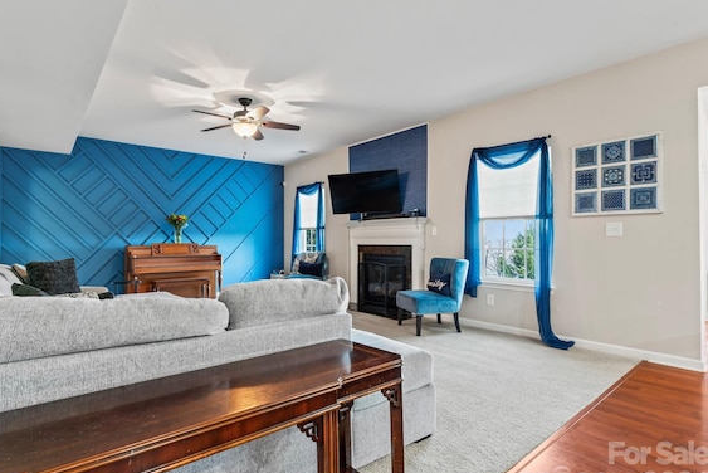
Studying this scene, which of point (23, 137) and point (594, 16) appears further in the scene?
point (23, 137)

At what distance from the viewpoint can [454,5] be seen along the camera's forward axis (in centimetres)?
261

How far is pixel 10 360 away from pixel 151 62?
119 inches

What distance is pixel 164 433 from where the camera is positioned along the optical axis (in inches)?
30.8

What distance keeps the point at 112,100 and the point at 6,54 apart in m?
1.77

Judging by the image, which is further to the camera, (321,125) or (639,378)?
(321,125)

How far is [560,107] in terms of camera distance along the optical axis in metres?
3.94

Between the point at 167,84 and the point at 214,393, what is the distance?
11.8 ft

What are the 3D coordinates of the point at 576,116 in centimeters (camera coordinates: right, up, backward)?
(212, 115, -383)

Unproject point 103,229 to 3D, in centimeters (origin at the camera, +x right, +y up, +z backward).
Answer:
(-384, 10, -572)

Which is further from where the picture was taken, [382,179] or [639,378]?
[382,179]

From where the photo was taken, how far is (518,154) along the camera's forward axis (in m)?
4.20

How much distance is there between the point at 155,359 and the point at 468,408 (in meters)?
1.96

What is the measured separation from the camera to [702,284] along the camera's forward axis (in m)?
3.18

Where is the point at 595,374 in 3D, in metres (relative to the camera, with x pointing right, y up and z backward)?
(1.86, -1.07, -3.04)

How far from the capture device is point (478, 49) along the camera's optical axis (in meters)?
3.21

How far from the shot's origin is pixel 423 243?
16.8 feet

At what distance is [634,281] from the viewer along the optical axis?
3.47 metres

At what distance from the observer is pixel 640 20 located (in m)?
2.91

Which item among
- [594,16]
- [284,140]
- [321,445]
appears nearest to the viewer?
[321,445]

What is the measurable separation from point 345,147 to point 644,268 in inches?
171

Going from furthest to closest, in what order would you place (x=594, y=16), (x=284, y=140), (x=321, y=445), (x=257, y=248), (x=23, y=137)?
(x=257, y=248)
(x=284, y=140)
(x=23, y=137)
(x=594, y=16)
(x=321, y=445)

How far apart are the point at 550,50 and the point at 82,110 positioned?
13.5 feet
